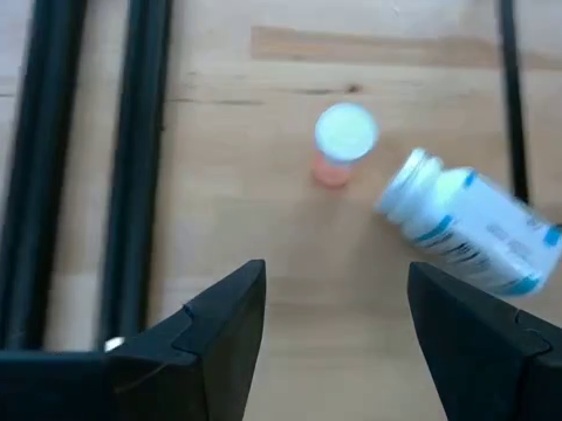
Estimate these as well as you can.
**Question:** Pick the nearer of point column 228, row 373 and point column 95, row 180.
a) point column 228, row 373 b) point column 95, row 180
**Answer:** a) point column 228, row 373

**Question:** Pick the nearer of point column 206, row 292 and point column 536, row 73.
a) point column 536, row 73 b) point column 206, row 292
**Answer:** b) point column 206, row 292

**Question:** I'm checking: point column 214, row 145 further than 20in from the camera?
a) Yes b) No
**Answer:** b) No

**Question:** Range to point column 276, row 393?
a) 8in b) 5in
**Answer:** a) 8in

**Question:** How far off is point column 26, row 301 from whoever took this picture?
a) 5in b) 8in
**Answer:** b) 8in

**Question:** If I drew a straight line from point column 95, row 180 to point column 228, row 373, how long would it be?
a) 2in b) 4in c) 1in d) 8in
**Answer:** d) 8in

